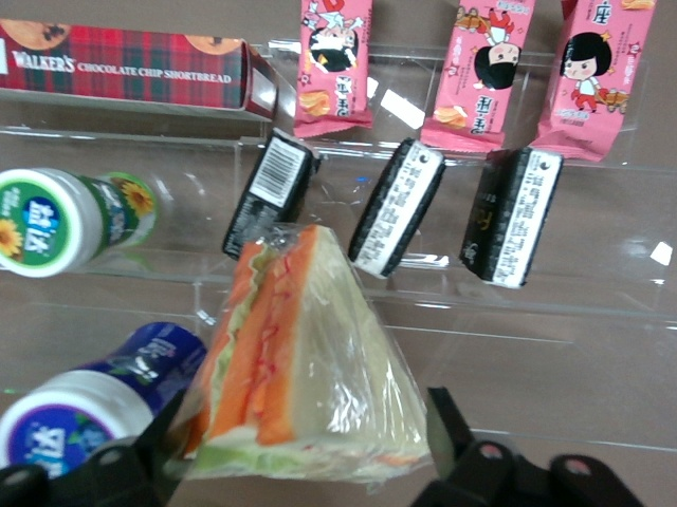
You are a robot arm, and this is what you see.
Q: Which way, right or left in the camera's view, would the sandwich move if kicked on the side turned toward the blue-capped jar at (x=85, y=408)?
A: right
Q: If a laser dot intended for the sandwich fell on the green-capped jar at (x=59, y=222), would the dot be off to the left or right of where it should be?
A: left
